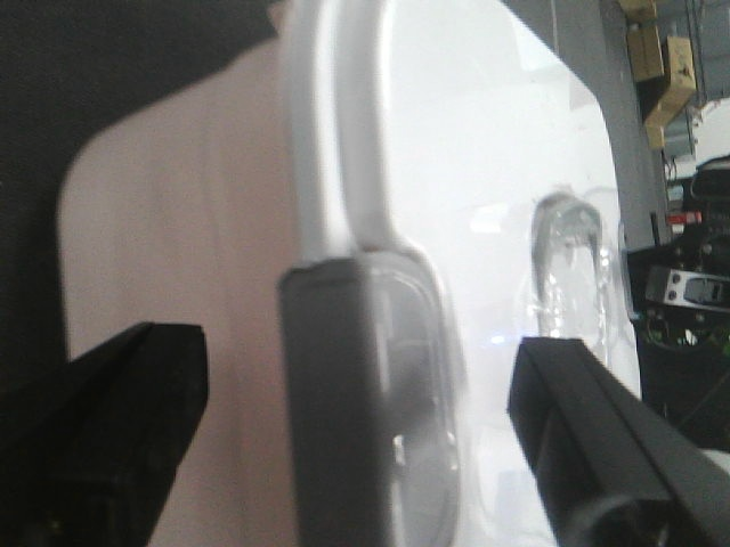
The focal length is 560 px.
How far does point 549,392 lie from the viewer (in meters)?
0.094

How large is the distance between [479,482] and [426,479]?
0.041 metres

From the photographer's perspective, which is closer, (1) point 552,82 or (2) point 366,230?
(2) point 366,230

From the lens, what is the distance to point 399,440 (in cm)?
10.5

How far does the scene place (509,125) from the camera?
175 millimetres

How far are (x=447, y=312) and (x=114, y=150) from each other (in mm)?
116

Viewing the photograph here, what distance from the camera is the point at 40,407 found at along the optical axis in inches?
3.13

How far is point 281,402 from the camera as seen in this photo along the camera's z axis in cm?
12.9

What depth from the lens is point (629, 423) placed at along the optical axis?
8.4 cm

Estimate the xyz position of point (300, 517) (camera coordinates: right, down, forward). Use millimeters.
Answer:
(-9, 50, 105)

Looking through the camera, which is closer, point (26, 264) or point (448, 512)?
point (448, 512)

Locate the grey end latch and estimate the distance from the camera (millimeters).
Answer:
[365, 398], 102 millimeters

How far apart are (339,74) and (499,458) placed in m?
0.113

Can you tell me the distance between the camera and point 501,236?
16.6cm

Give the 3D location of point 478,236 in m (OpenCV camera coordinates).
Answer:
(0.034, -0.003, 0.152)

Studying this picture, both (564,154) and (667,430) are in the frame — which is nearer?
(667,430)

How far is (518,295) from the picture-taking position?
0.564 ft

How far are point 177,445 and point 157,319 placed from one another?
67mm
